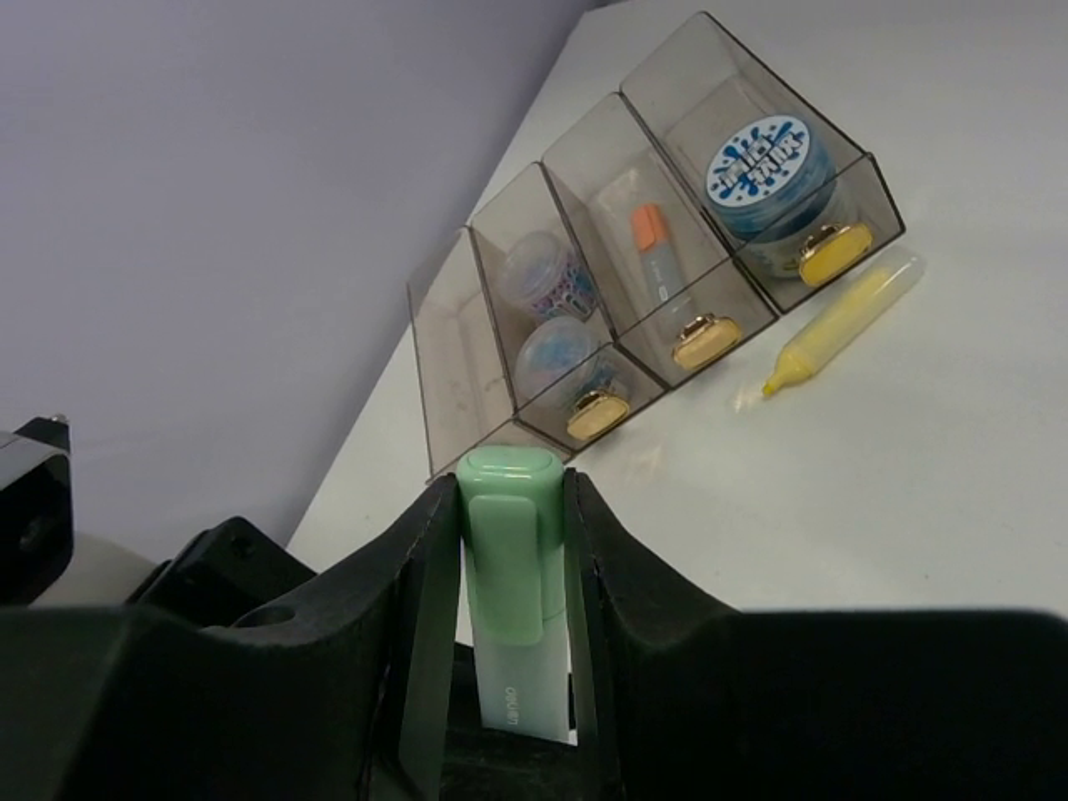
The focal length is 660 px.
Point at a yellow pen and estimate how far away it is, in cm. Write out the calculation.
Location: (895, 271)
Opposite edges: (765, 395), (912, 254)
Apparent size = √((912 - 765)² + (395 - 254)²) = 204 px
Actual size ≈ 10.3 cm
Depth = focal length × actual size / apparent size = 660 × 10.3 / 204 = 33.3 cm
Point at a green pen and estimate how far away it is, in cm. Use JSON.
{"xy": [509, 484], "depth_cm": 13.6}
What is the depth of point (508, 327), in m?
0.468
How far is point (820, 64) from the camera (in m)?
0.447
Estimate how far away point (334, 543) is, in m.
0.595
